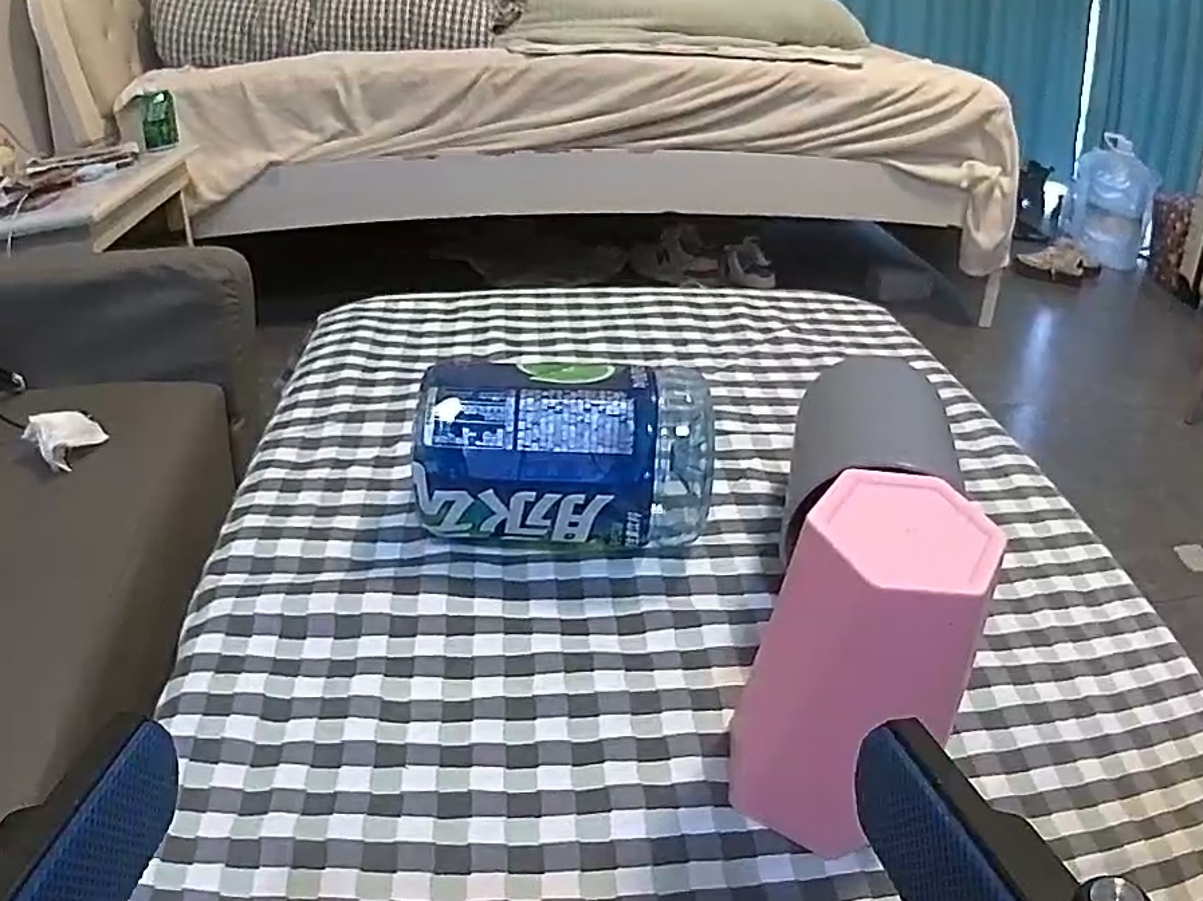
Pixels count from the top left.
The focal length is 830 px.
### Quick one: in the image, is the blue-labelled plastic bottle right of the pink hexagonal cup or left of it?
left

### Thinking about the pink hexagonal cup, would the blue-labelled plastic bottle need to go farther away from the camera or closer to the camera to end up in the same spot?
closer

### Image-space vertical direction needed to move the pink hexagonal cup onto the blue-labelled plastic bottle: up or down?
up

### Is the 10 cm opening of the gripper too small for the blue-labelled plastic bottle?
no

